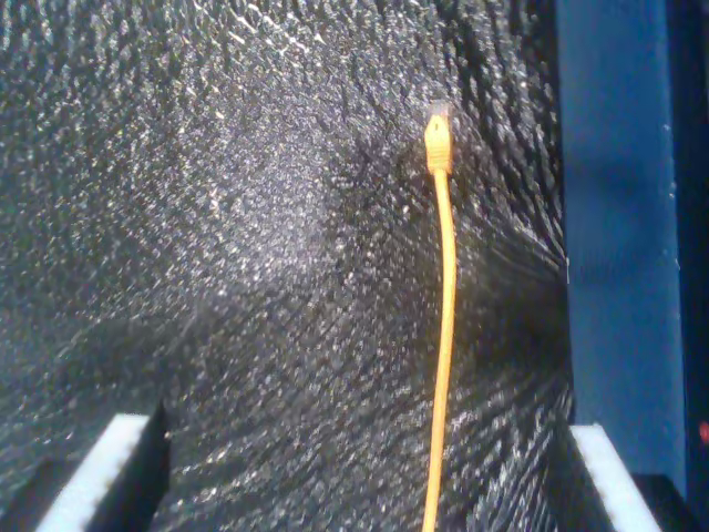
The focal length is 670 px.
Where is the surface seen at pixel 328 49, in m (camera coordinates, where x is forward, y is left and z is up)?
(0.346, 0.017, 0.109)

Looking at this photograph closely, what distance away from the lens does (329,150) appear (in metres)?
0.344

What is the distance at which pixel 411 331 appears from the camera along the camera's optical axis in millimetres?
340

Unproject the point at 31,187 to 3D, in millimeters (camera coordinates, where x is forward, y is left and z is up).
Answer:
(340, 165, 38)

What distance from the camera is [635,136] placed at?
1.153ft

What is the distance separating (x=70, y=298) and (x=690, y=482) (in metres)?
0.328

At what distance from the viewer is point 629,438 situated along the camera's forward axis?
0.348m

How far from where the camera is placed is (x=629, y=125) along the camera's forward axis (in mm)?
351

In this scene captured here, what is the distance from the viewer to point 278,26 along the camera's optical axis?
346mm

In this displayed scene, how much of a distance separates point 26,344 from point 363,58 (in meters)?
0.221

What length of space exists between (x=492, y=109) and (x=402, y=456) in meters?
0.180

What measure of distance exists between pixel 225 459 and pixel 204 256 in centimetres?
10.1

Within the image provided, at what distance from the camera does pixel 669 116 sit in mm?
353

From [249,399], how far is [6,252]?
14.2 centimetres

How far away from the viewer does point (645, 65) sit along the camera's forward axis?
0.352 meters

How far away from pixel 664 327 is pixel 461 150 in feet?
0.457

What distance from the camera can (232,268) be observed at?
0.341 m

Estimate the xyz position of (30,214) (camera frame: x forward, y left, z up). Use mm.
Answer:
(339, 166, 25)
